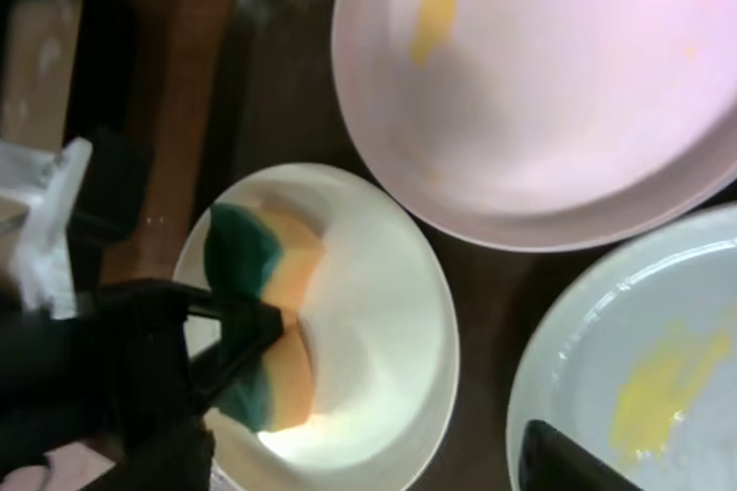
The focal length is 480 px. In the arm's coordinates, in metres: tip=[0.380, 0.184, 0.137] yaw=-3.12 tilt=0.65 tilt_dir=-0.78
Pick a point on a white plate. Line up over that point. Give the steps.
White plate: at (734, 273)
Going straight down, the gripper lands at: (510, 350)
Gap right in the image: about 0.084 m
Gap up in the image: about 0.035 m
Image right, in the arm's axes = (cos(yaw), sin(yaw)) = (cos(-3.12), sin(-3.12)) = (-1.000, -0.022)
Image up, in the arm's axes = (-sin(yaw), cos(yaw)) = (0.022, -1.000)
Move = gap right * image right + gap up * image up = 0.084 * (-1.000, -0.022) + 0.035 * (0.022, -1.000) = (-0.083, -0.037) m
Goal = tip + move = (0.380, 0.184) + (-0.083, -0.037) = (0.297, 0.147) m
Distance to move = sqrt((-0.083)^2 + (-0.037)^2) = 0.091 m
Lined up before the move (within 0.02 m)? 0.091 >= 0.02, so no
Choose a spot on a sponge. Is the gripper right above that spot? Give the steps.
Sponge: at (262, 246)
Going straight down, the gripper lands at: (510, 350)
Gap right in the image: about -0.110 m
Gap up in the image: about 0.047 m
Image right, in the arm's axes = (cos(yaw), sin(yaw)) = (cos(-3.12), sin(-3.12)) = (-1.000, -0.022)
Image up, in the arm's axes = (-sin(yaw), cos(yaw)) = (0.022, -1.000)
Move = gap right * image right + gap up * image up = -0.110 * (-1.000, -0.022) + 0.047 * (0.022, -1.000) = (0.111, -0.045) m
Goal = tip + move = (0.380, 0.184) + (0.111, -0.045) = (0.491, 0.139) m
Distance to move = sqrt(0.111^2 + (-0.045)^2) = 0.120 m
Lined up (within 0.02 m)? 0.120 >= 0.02, so no
